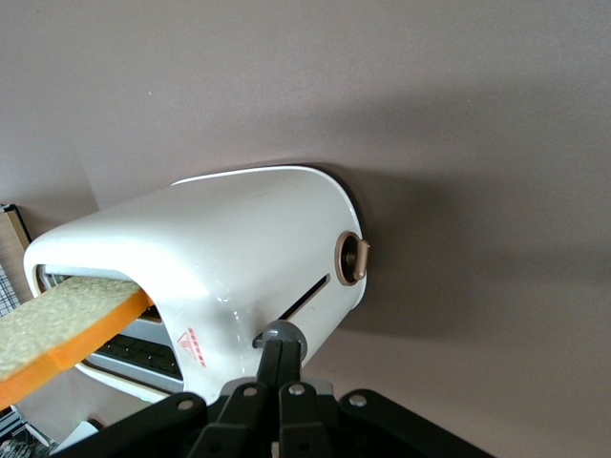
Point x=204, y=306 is 15.9 cm above the table.
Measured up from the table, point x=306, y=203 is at 5.8 cm.
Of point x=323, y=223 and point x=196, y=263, point x=323, y=223 is lower.
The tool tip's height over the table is 16.1 cm.
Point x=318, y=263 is 7.9 cm above the table.
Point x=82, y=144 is 0.0 cm above the table.
